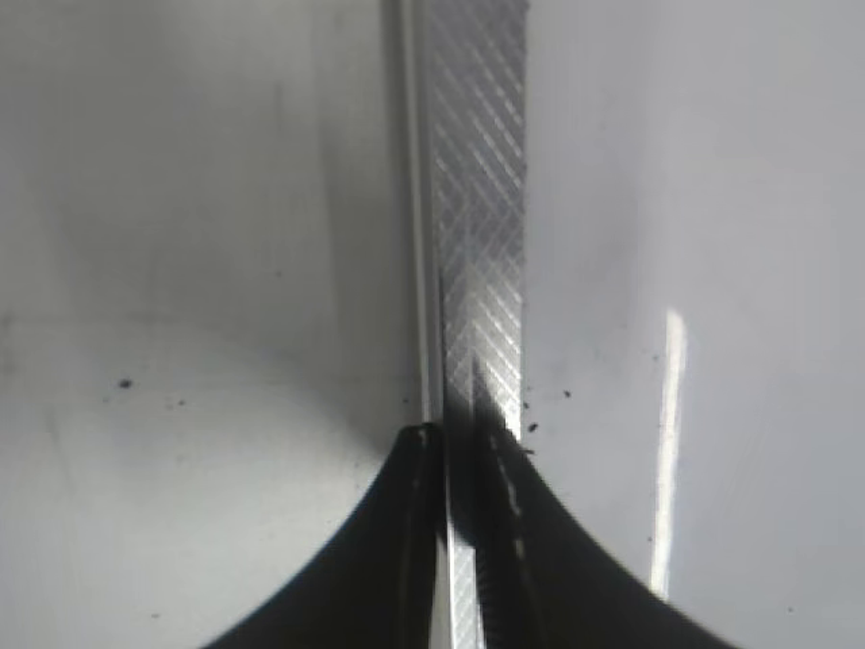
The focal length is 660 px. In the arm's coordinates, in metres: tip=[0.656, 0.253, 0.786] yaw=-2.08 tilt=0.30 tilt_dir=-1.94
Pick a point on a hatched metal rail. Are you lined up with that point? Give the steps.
Hatched metal rail: pixel (480, 203)
Where the gripper would land: (434, 473)
Error right in the picture ≈ 0.004 m
Error up in the picture ≈ 0.054 m
Picture right, in the arm's axes = (cos(yaw), sin(yaw)) = (cos(-2.08), sin(-2.08)) = (-0.487, -0.873)
Picture up, in the arm's axes = (-sin(yaw), cos(yaw)) = (0.873, -0.487)
Move = error right × picture right + error up × picture up = 0.004 × (-0.487, -0.873) + 0.054 × (0.873, -0.487) = (0.045, -0.030) m
Target = tip + move = (0.656, 0.253) + (0.045, -0.030) = (0.701, 0.223) m
Distance to move = √(0.045² + (-0.030)²) = 0.054 m
Lined up (within 0.02 m)? 0.054 ≥ 0.02, so no
